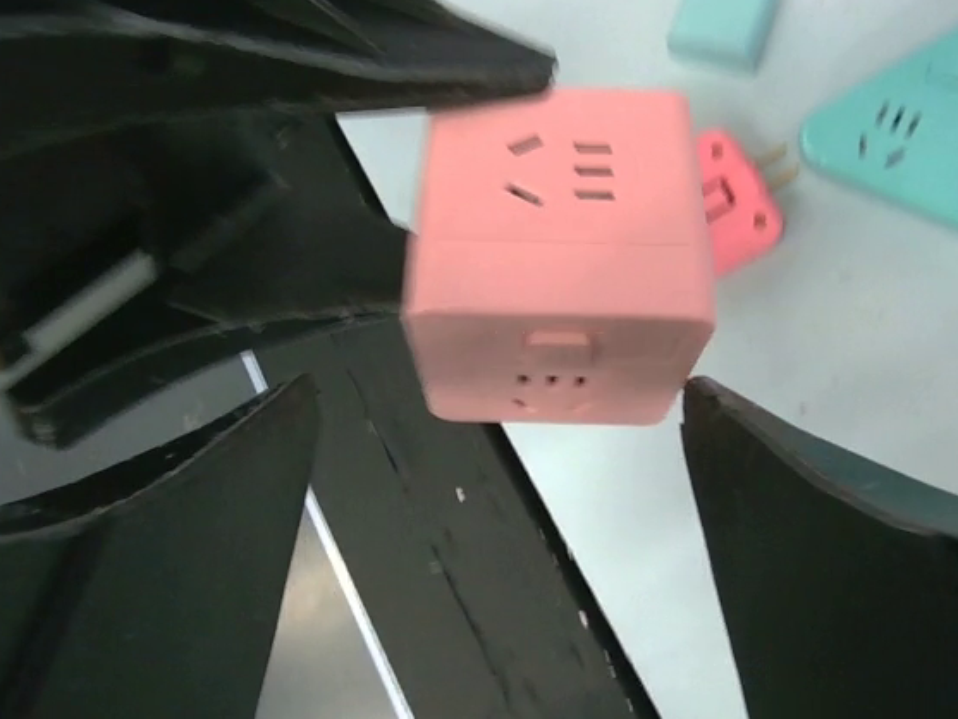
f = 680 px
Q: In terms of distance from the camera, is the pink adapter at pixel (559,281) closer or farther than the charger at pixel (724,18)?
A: closer
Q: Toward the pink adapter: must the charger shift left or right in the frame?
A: left
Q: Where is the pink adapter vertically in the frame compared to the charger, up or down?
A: down
